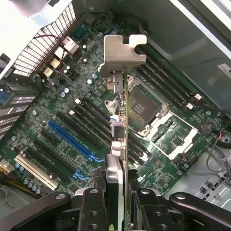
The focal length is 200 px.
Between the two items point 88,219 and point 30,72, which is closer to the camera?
point 88,219

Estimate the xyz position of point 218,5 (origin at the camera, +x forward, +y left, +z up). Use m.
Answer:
(0.369, -0.185, 0.196)

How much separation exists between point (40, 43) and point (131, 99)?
0.553 ft

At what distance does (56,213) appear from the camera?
3.86 inches

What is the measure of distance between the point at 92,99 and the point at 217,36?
20.3 centimetres

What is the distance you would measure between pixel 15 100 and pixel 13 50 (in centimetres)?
8.4

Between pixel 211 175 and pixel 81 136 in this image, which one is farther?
pixel 211 175

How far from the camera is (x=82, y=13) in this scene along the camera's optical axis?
29.3 centimetres

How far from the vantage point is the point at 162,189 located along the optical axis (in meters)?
0.37

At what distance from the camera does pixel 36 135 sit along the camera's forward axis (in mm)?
338

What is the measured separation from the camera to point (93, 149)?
0.35m

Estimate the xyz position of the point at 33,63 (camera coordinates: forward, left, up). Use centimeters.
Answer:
(27.0, 11.2, 7.2)

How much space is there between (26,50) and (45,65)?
8.6cm

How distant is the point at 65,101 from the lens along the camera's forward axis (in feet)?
1.10

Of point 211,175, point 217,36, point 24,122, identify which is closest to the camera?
point 217,36

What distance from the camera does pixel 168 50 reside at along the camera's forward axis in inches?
12.59

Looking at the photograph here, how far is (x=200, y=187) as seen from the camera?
387 millimetres
